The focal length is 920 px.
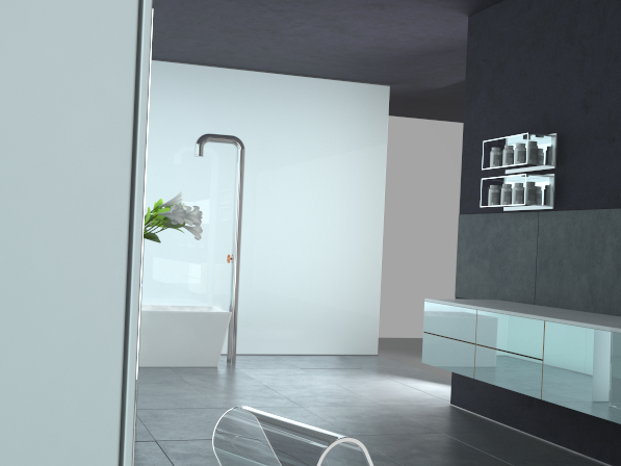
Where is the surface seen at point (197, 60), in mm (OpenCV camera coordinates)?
(-1447, -2197, 11860)

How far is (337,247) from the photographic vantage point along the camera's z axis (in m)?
12.7

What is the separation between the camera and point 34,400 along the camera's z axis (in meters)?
1.52

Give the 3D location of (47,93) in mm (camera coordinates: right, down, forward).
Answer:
(-433, -230, 1529)

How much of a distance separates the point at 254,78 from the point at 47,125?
10.9m

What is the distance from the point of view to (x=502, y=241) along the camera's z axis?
26.7 feet

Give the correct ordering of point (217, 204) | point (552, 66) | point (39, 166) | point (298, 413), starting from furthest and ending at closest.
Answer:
1. point (217, 204)
2. point (298, 413)
3. point (552, 66)
4. point (39, 166)

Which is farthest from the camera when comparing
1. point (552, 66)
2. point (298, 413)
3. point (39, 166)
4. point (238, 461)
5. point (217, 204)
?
point (217, 204)

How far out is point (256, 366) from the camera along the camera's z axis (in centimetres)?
1114

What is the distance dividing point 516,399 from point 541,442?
57 centimetres

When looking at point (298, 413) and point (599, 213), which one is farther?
point (298, 413)

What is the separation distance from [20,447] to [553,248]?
20.9ft

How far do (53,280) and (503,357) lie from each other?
5.48 meters

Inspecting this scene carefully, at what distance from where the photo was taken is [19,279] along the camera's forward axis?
151 cm

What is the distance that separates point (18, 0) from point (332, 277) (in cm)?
1120

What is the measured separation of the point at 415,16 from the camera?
9.08m

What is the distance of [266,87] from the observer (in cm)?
1235

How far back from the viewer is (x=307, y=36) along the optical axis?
10.2 m

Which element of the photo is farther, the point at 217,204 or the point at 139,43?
the point at 217,204

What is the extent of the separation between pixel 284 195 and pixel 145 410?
5.02m

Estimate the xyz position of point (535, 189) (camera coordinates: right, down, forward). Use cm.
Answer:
(181, -35, 741)

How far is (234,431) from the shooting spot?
3.31 metres

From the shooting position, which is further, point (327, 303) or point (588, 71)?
point (327, 303)
